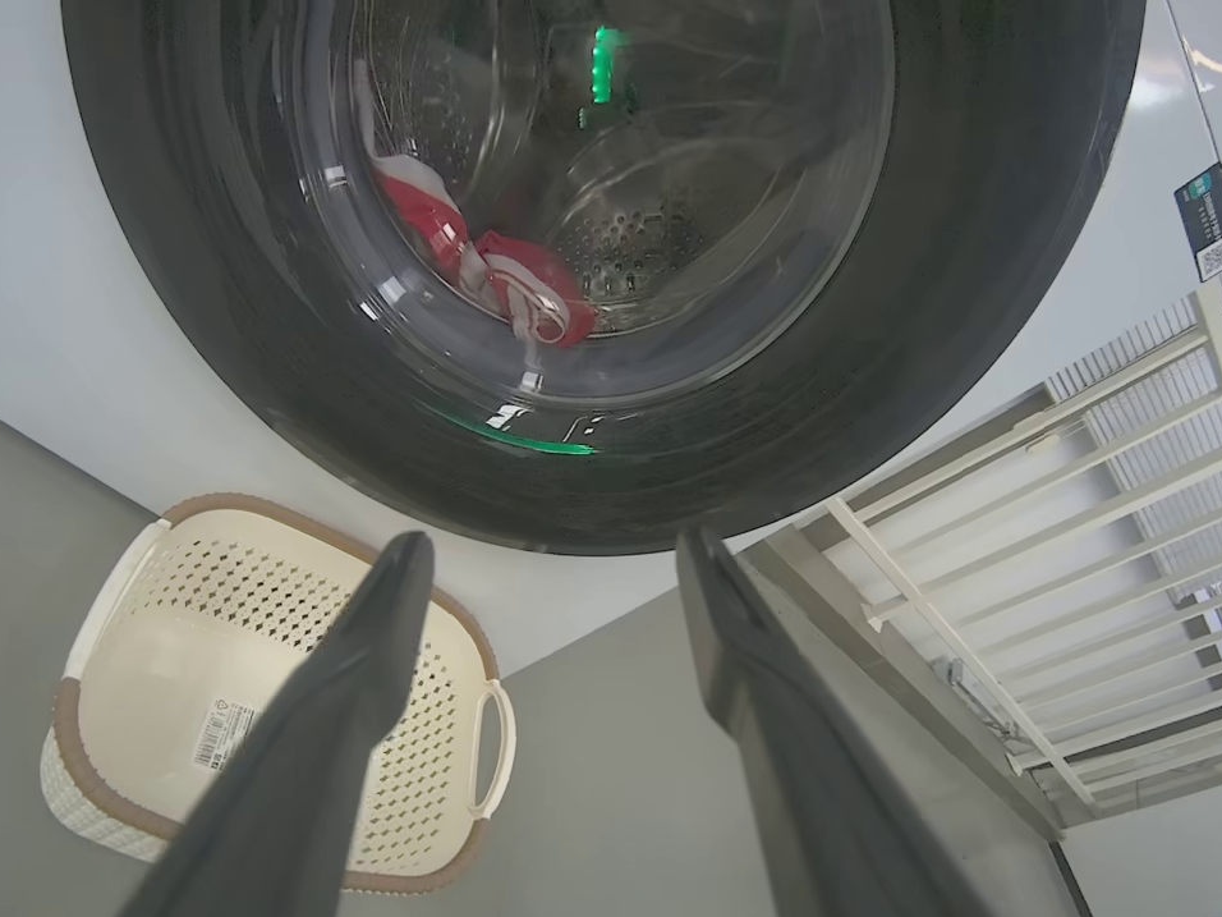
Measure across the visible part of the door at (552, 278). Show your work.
Actual size ≈ 47.3 cm
Edge pixels: (148, 278), (1055, 278)
Size in pixels = 1055 - 148 = 907 px
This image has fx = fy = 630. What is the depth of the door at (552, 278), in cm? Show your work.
Distance from the camera = focal length × actual size / size in pixels = 630 × 47.3 / 907 = 32.9 cm
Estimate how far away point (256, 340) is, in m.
0.36
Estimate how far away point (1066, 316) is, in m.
0.35
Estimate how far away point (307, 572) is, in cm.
50.0
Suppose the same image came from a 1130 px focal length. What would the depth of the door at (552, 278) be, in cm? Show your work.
Distance from the camera = focal length × actual size / size in pixels = 1130 × 47.3 / 907 = 58.9 cm
